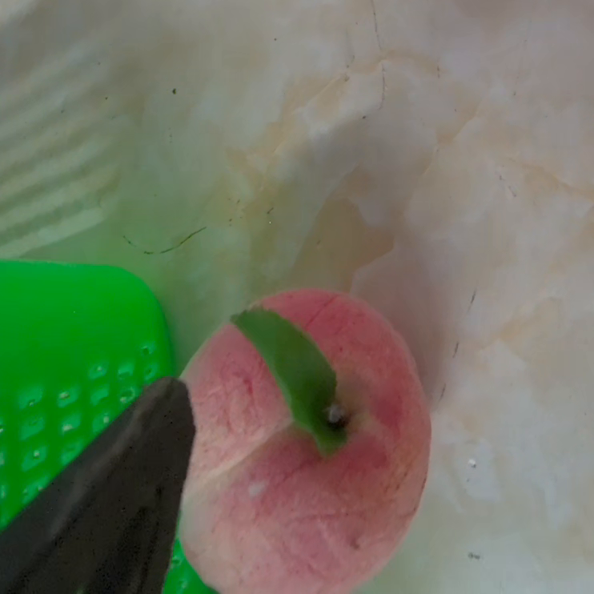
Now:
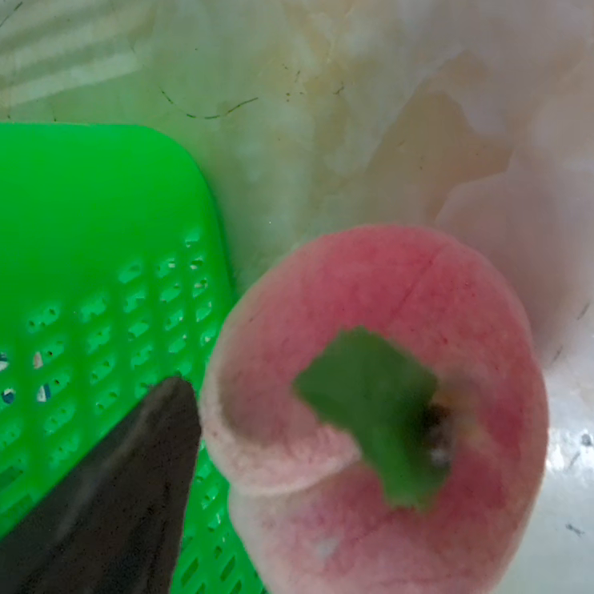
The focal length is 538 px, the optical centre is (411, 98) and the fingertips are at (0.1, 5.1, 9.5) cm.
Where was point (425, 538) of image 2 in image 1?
[328, 483]
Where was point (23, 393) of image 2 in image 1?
[12, 457]
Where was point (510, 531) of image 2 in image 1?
[393, 489]
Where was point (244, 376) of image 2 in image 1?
[199, 387]
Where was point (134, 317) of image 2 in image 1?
[98, 409]
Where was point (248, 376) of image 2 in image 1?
[202, 386]
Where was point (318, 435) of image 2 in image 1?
[250, 412]
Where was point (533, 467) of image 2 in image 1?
[413, 446]
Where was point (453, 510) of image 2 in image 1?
[349, 465]
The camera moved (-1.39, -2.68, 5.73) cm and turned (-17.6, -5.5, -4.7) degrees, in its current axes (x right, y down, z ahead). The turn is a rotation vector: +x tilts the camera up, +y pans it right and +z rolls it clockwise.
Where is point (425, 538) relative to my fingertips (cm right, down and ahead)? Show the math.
Match in image 1: (328, 483)
Lens distortion: small
Without the rotation = (328, 483) rotated by (17.6, 5.5, 4.7) degrees = (368, 266)
Parallax in y = 266 - 538 = -272 px
Pixels from centre = 266 - 98 = 168 px
Depth = (focal length × move down - pixels from centre × move ahead) / parallax = (538 × (-2.68) - 168 × 5.73) / (-272) = (-1441.84 - 962.64) / (-272) = -2404.48 / (-272) = 8.8 cm
Right of the camera ≈ 0.2 cm
Down from the camera ≈ 6.7 cm
Offset = (right, down, depth) - fingertips = (0.2, 6.7, 8.8) - (0.1, 5.1, 9.5) = (0.1, 1.6, -0.7) cm
Between the fingers? maybe
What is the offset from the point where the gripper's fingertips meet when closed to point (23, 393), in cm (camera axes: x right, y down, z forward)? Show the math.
Match in image 1: (12, 457)
Lens distortion: small
Without the rotation = (12, 457) rotated by (17.6, 5.5, 4.7) degrees = (113, 216)
Parallax in y = 216 - 393 = -177 px
Pixels from centre = 216 - 98 = 118 px
Depth = (focal length × move down - pixels from centre × move ahead) / parallax = (538 × (-2.68) - 118 × 5.73) / (-177) = (-1441.84 - 676.14) / (-177) = -2117.98 / (-177) = 12.0 cm
Right of the camera ≈ -8.7 cm
Down from the camera ≈ 6.2 cm
Offset = (right, down, depth) - fingertips = (-8.7, 6.2, 12.0) - (0.1, 5.1, 9.5) = (-8.8, 1.1, 2.5) cm
Between the fingers? no
